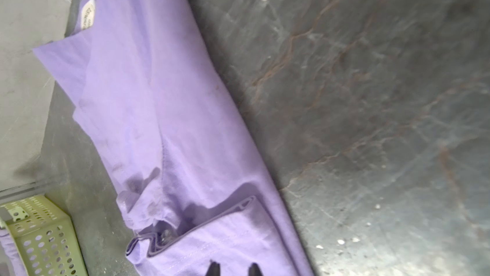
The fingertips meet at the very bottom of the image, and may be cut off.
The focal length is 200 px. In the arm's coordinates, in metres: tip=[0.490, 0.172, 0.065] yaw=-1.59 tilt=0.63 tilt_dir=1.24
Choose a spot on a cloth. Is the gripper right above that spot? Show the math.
Cloth: at (156, 112)
Spot straight below the gripper: (265, 231)
Error right in the image ≈ -0.089 m
Error up in the image ≈ 0.065 m
Image right, in the arm's axes = (cos(yaw), sin(yaw)) = (cos(-1.59), sin(-1.59)) = (-0.019, -1.000)
Image up, in the arm's axes = (-sin(yaw), cos(yaw)) = (1.000, -0.019)
Move = error right × image right + error up × image up = -0.089 × (-0.019, -1.000) + 0.065 × (1.000, -0.019) = (0.067, 0.088) m
Goal = tip + move = (0.490, 0.172) + (0.067, 0.088) = (0.557, 0.260) m
Distance to move = √(0.067² + 0.088²) = 0.111 m
Lined up (within 0.02 m)? 0.111 ≥ 0.02, so no
